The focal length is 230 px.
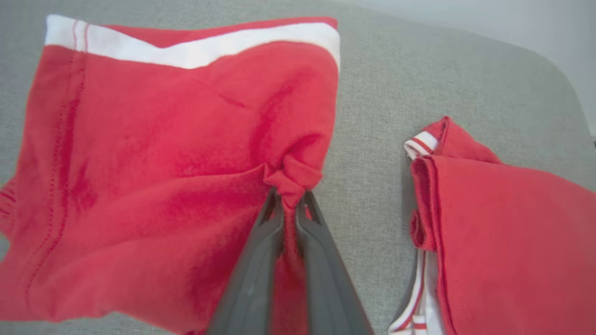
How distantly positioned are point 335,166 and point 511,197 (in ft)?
0.425

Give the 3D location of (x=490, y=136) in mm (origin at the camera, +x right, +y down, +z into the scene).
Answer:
(183, -47, 213)

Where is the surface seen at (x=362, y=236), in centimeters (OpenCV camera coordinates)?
(4.8, 3.9, 17.2)

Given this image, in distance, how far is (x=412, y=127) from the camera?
203mm

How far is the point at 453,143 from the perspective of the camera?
0.578 feet

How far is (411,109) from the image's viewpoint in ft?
0.687

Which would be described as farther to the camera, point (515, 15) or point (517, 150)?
point (515, 15)

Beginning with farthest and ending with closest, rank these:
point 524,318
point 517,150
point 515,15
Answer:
point 515,15 > point 517,150 > point 524,318

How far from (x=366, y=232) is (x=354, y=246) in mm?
14

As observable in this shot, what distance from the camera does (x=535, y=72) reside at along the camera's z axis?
266mm

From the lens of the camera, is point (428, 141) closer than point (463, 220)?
No

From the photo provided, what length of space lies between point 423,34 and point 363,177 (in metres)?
0.197

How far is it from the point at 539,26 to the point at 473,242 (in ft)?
1.608

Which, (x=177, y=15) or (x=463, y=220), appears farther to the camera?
(x=177, y=15)

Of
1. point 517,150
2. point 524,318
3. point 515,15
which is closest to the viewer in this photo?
point 524,318

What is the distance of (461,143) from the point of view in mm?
178

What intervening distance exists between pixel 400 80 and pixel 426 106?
0.118 ft

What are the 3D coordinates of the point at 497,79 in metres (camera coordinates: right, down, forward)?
(0.221, -0.118, 0.244)

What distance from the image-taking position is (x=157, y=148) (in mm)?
133

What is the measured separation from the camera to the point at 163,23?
213mm

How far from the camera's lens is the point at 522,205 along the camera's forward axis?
0.159m

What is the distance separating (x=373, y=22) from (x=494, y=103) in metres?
0.154

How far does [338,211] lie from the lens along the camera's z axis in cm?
17.5
